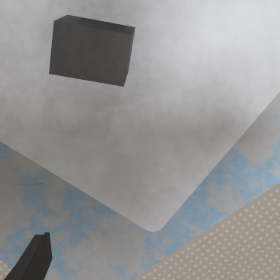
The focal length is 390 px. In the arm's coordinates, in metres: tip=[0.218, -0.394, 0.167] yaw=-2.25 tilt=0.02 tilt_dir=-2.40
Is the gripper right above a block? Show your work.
Block: at (91, 50)
Going straight down, the gripper lands at: (175, 61)
Gap right in the image ≈ -0.059 m
Gap up in the image ≈ 0.018 m
Image right, in the arm's axes = (cos(yaw), sin(yaw)) = (cos(-2.25), sin(-2.25)) = (-0.628, -0.778)
Image up, in the arm's axes = (-sin(yaw), cos(yaw)) = (0.778, -0.628)
Move = gap right × image right + gap up × image up = -0.059 × (-0.628, -0.778) + 0.018 × (0.778, -0.628) = (0.051, 0.035) m
Target = tip + move = (0.218, -0.394) + (0.051, 0.035) = (0.269, -0.359) m
Distance to move = √(0.051² + 0.035²) = 0.062 m
Lined up (within 0.02 m)? 0.062 ≥ 0.02, so no
